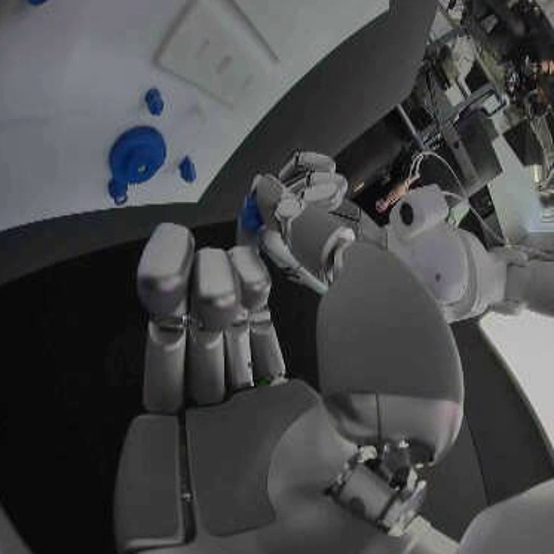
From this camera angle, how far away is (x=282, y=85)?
0.690 ft

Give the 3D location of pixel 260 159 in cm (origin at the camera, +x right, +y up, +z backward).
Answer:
(-3.3, 18.5, -36.8)

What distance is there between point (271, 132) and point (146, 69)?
0.763ft

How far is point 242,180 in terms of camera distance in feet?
1.323

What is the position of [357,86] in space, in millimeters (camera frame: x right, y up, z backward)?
(151, 291, -296)

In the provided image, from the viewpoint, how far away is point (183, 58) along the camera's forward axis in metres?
0.110

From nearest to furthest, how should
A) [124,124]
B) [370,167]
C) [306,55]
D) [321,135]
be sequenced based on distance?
1. [124,124]
2. [306,55]
3. [321,135]
4. [370,167]

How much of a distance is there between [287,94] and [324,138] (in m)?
0.251

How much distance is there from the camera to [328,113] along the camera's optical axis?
34.3 cm

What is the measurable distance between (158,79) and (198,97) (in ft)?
0.162

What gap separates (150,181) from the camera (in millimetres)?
217

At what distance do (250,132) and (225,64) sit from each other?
0.135 meters

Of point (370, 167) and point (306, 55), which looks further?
point (370, 167)

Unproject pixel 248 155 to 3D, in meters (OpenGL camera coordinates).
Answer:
(-0.051, 0.172, -0.328)

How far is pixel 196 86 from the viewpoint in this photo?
0.487 feet

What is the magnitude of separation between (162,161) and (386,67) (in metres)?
0.411

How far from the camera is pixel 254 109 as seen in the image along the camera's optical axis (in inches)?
8.79

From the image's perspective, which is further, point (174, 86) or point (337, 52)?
point (337, 52)

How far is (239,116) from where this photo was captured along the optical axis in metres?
0.223

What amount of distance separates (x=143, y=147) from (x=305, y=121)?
0.286 meters

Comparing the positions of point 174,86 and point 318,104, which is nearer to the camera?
point 174,86

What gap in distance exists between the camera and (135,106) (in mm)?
124

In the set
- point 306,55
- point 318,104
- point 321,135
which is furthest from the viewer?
point 321,135
